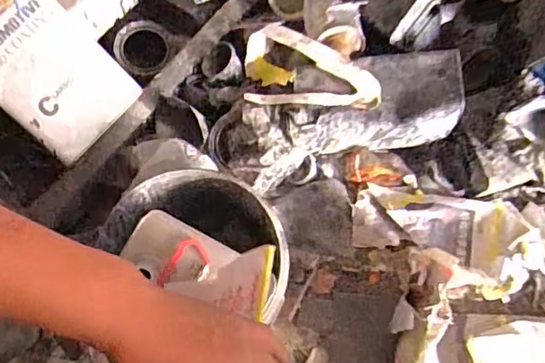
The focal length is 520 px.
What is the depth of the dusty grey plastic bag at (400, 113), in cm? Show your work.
Edge pixels: (292, 130), (461, 116)
True size ≈ 28.5 cm
Size in the image = √((461 - 292)² + (130 - 116)²) = 170 px
Distance from the camera = focal length · true size / size in the image = 520 · 28.5 / 170 = 87.2 cm
